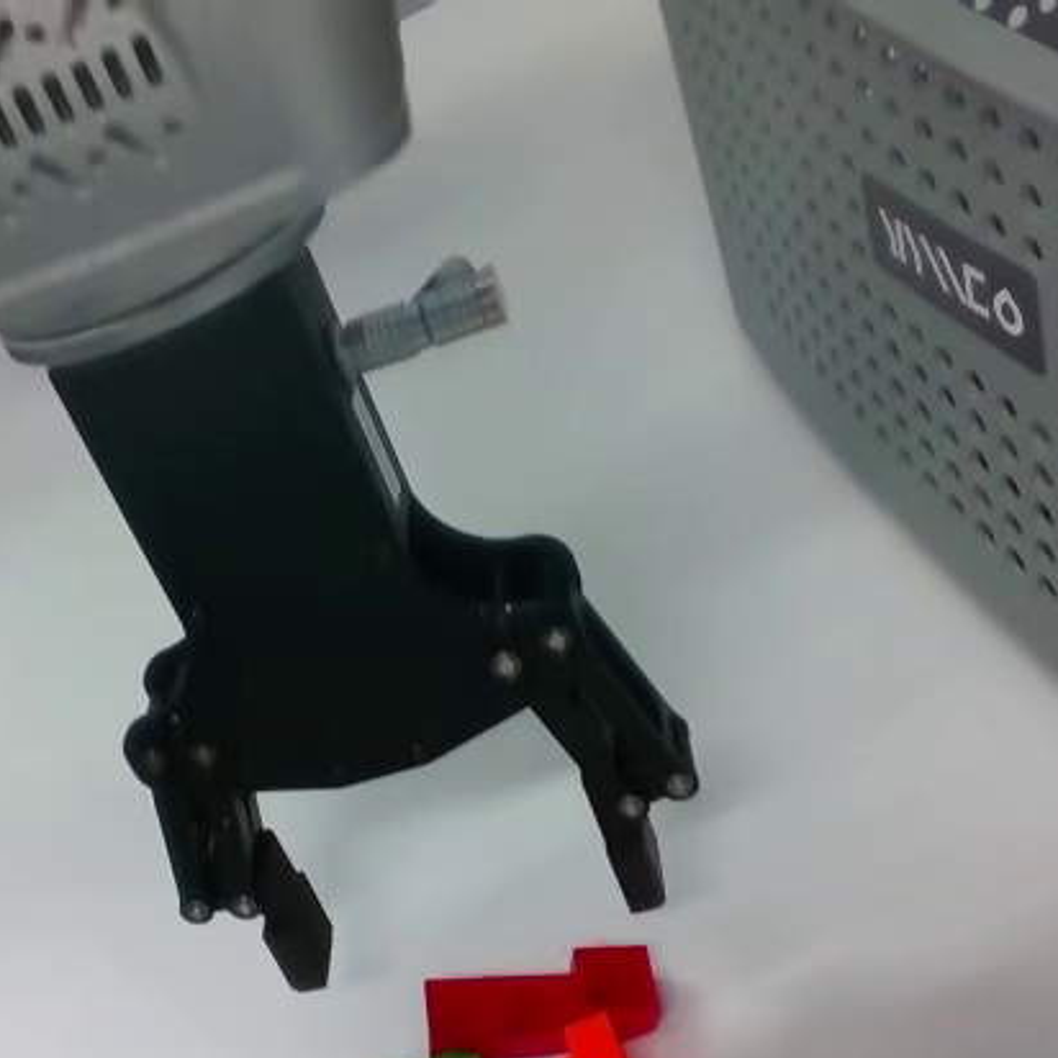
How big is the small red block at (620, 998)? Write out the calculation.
Physical size ≈ 1.9 cm
Edge pixels: (607, 949), (631, 1038)
Size in pixels = sqrt((631 - 607)^2 + (1038 - 949)^2) = 92 px
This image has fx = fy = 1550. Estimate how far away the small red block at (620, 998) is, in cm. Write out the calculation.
Depth = focal length * physical size / size in pixels = 1550 * 1.9 / 92 = 32.0 cm
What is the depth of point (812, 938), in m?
0.32
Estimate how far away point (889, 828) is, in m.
0.33
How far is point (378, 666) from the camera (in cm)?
26.9
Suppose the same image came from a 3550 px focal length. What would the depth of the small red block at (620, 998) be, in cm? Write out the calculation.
Depth = focal length * physical size / size in pixels = 3550 * 1.9 / 92 = 73.3 cm
